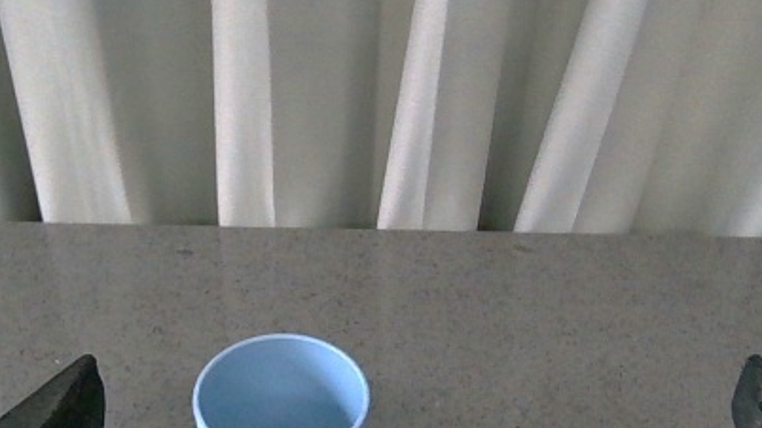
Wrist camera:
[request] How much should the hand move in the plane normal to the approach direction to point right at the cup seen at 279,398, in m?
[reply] 0.040 to the left; 0.202 down
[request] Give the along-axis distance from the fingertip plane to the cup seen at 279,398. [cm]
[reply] 21.5
